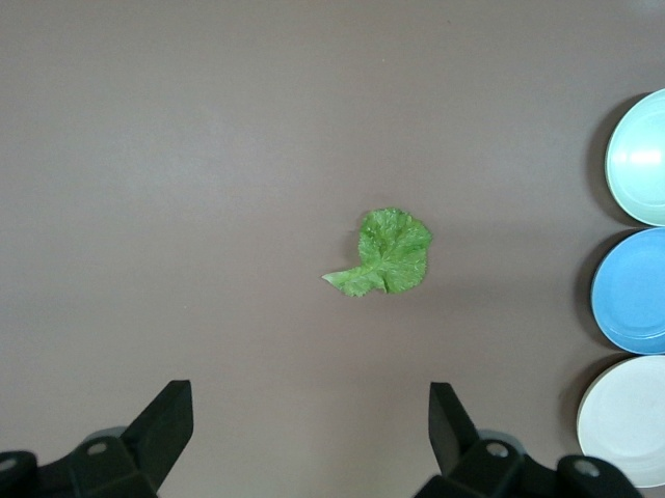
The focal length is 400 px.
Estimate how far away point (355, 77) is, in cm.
57.5
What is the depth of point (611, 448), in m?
0.651
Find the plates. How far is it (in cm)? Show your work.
Position in the image: (636, 293)
Edges: (628, 238), (628, 350)
Span in the image = 350 − 238 = 112 px
True span ≈ 17.6 cm
Depth = focal length × true span / span in the image = 400 × 17.6 / 112 = 62.9 cm
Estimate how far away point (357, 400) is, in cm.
64.6
